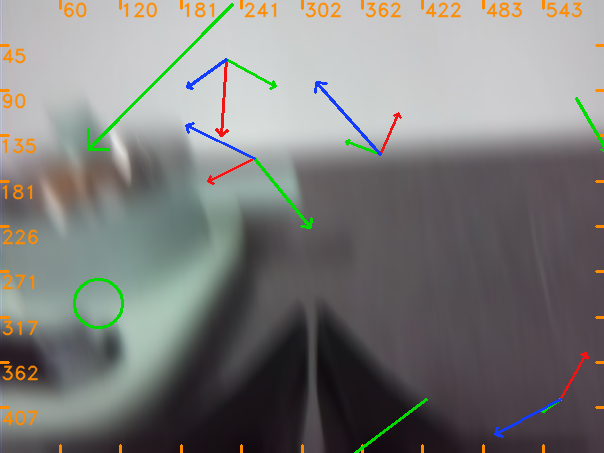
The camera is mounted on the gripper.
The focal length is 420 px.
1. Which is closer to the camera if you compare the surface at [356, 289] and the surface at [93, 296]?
The surface at [93, 296].
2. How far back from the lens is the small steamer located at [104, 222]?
Around 10.9 inches.
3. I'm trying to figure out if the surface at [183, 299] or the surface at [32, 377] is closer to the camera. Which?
The surface at [32, 377].
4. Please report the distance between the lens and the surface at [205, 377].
Around 11.7 inches.
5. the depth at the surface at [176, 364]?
Around 10.7 inches.
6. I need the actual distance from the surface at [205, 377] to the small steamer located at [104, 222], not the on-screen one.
Around 4.9 inches.
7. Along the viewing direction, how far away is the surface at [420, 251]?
Around 16.3 inches.
